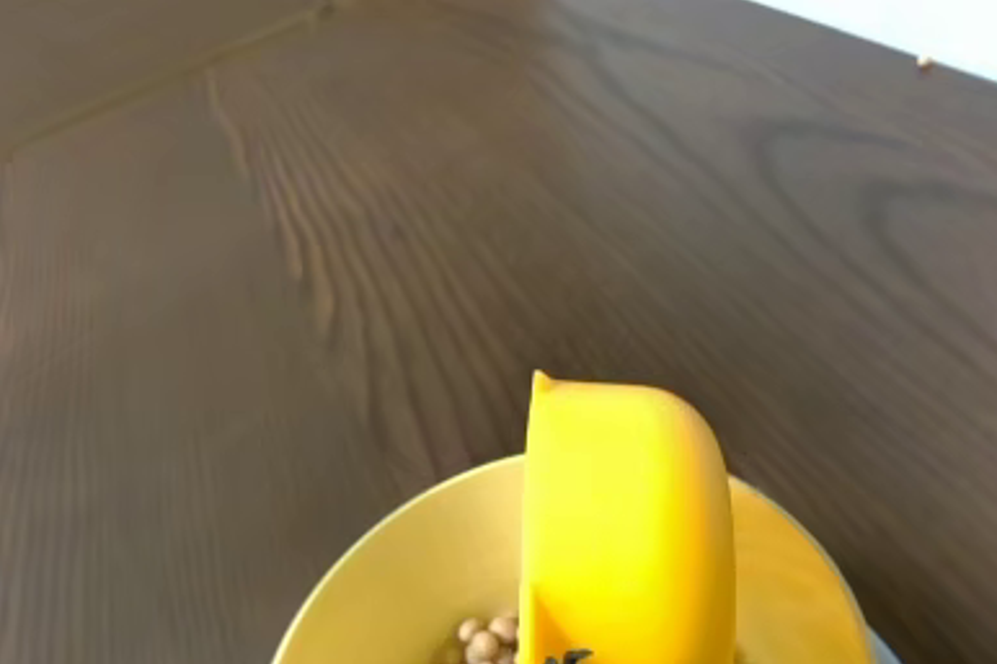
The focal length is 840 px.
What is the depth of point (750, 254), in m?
0.368
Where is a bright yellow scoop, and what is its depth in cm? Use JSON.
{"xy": [626, 510], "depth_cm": 11.1}
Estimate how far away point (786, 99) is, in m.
0.454
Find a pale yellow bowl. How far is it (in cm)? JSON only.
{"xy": [424, 574], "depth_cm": 20.5}
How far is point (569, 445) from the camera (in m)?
0.117
